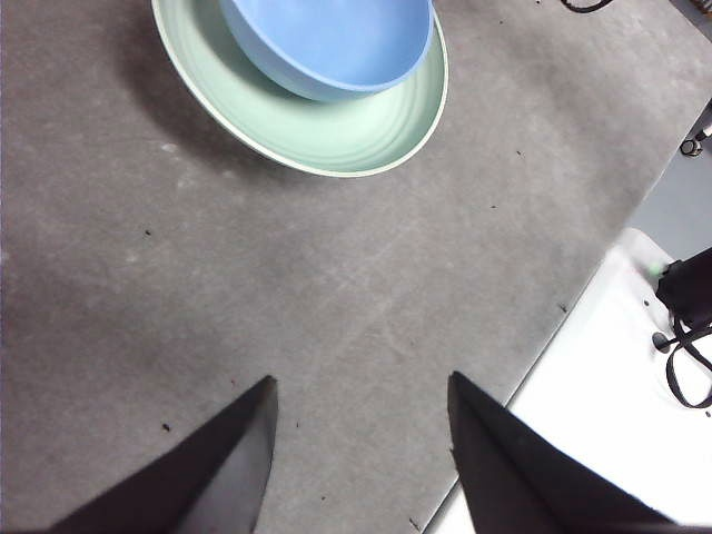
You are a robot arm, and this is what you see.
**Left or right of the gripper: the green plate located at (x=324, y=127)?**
That's left.

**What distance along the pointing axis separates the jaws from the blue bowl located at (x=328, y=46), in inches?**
The blue bowl located at (x=328, y=46) is 12.4 inches ahead.

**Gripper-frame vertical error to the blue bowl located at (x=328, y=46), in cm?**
The up/down offset of the blue bowl located at (x=328, y=46) from the tool axis, in the gripper frame, is 9.4 centimetres up.

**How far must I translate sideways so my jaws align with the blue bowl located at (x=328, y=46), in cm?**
It comes to 2.8 centimetres to the left.

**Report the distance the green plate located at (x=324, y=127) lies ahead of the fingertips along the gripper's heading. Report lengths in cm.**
Approximately 29.4 centimetres.

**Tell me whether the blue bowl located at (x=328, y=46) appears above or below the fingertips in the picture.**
In the picture, the blue bowl located at (x=328, y=46) is above the fingertips.

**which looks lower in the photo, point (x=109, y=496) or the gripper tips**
In the photo, point (x=109, y=496) appears lower than the gripper tips.

